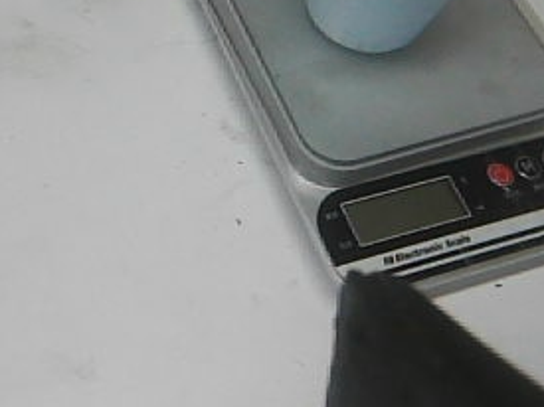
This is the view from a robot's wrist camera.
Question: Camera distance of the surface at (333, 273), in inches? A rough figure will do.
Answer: 16in.

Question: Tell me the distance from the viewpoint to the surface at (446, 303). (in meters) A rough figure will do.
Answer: 0.44m.

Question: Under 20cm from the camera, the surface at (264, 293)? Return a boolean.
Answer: False

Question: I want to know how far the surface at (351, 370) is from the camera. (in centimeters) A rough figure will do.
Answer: 12cm.

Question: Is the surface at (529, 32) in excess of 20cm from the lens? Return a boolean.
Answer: True

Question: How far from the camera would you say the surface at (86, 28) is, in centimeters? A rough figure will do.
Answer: 47cm.

